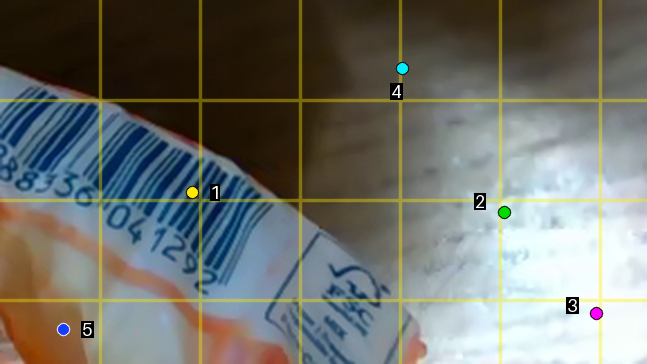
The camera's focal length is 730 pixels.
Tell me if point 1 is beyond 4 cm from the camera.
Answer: yes
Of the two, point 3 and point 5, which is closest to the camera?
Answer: point 5
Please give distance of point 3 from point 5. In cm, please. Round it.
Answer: about 6 cm
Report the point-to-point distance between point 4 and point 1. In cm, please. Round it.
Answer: about 3 cm
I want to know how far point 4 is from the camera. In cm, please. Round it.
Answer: about 8 cm
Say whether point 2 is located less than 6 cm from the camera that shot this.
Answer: no
